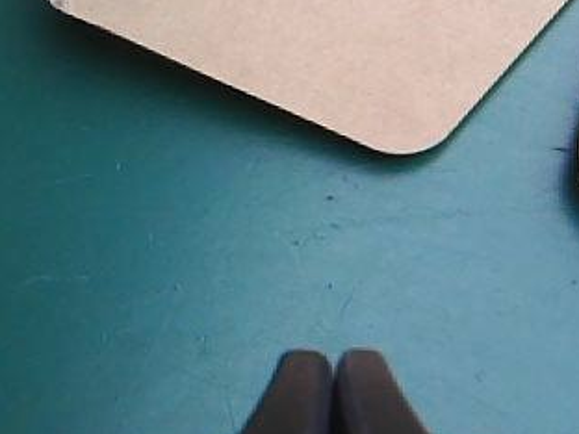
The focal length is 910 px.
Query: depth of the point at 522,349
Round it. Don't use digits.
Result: Nine inches.
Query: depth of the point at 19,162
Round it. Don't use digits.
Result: Ten inches.
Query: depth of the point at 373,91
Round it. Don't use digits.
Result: Ten inches.
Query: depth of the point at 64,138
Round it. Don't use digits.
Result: Ten inches.
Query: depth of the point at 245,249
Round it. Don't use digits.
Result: Ten inches.
